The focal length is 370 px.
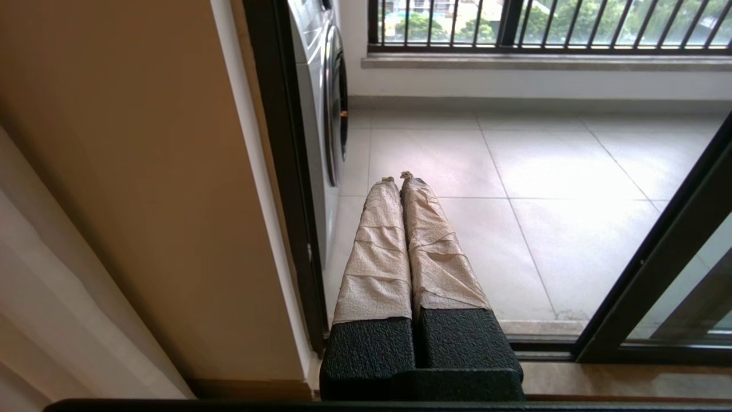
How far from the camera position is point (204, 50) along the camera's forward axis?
43.2 centimetres

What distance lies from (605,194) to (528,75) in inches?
37.30

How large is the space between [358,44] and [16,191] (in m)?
2.059

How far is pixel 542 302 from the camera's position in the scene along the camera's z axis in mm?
1245

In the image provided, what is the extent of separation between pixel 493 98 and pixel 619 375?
1759mm

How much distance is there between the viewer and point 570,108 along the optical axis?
2286 millimetres

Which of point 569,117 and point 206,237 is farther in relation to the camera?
point 569,117

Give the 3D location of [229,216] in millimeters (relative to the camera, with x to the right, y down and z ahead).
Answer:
(-224, 6, 603)

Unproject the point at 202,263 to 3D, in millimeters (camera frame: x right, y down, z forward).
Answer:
(-308, 96, 690)

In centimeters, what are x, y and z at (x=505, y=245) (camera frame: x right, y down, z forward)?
(53.5, 12.8, 143.5)

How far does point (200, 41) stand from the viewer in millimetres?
426

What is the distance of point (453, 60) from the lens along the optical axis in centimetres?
223.4

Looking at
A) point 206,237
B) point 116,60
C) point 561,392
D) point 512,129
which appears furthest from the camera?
point 512,129

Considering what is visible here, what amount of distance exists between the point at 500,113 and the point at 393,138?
684mm

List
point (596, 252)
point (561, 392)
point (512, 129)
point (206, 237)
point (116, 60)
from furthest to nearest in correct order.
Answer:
1. point (512, 129)
2. point (596, 252)
3. point (561, 392)
4. point (206, 237)
5. point (116, 60)

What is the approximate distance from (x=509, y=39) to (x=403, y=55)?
66.6cm

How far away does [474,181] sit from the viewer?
1.745 meters

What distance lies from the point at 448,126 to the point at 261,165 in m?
1.680

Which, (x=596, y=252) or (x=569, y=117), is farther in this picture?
(x=569, y=117)

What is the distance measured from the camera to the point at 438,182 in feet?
5.718

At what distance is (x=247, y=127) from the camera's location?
518 mm

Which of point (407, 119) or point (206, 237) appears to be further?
point (407, 119)

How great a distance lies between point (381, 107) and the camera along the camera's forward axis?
227.3cm
